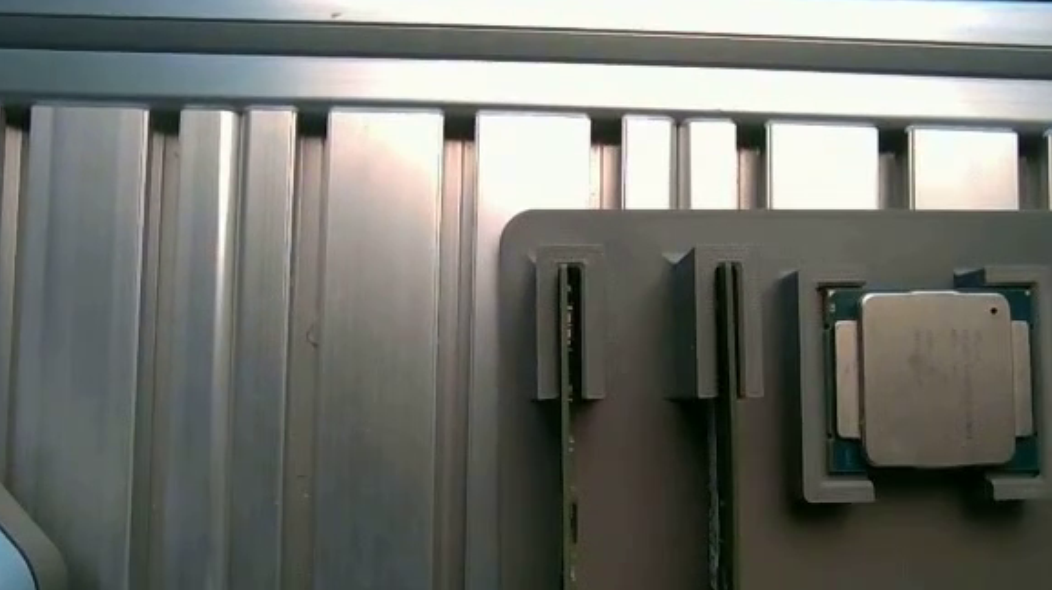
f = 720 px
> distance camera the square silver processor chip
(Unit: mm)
173 millimetres
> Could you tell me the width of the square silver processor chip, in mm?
37 millimetres
